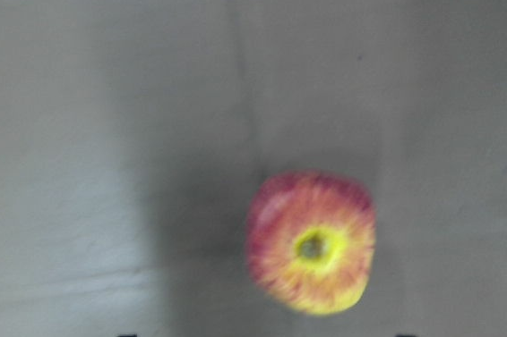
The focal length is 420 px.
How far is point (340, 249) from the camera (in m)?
0.183
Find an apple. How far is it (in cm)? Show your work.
Location: (311, 221)
Opposite edges: (247, 240), (374, 245)
Span in the image = √((374 − 247)² + (245 − 240)²) = 127 px
True span ≈ 5.8 cm
Distance from the camera = focal length × true span / span in the image = 420 × 5.8 / 127 = 19.2 cm
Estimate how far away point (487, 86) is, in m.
0.219
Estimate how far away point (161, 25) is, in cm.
22.1
